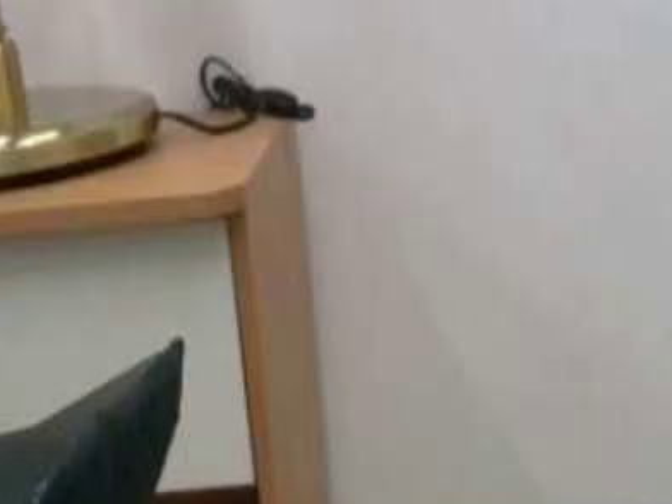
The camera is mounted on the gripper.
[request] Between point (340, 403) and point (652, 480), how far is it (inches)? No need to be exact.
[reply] Approximately 15 in.
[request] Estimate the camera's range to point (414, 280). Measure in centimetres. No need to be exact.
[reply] Depth: 92 cm.
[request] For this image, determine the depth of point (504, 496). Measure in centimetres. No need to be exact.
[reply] Roughly 96 cm from the viewpoint.
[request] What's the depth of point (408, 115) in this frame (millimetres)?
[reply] I'd estimate 896 mm.
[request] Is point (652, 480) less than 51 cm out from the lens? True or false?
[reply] False.
